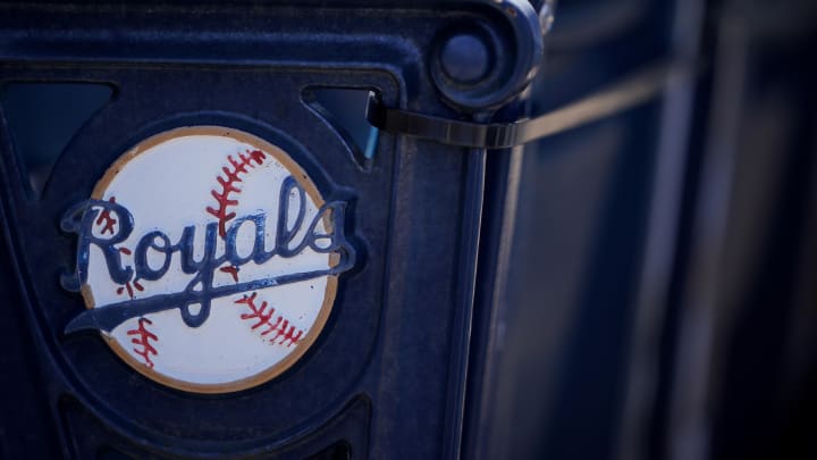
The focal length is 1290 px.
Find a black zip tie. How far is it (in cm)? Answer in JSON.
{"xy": [525, 127], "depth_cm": 65.8}
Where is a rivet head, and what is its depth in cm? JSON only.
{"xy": [465, 59], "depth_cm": 62.1}
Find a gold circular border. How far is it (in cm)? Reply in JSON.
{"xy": [329, 281], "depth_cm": 64.5}
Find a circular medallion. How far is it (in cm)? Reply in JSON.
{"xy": [208, 258], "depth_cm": 63.8}
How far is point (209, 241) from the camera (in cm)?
63.6
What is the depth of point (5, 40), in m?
0.636
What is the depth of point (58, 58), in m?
0.634
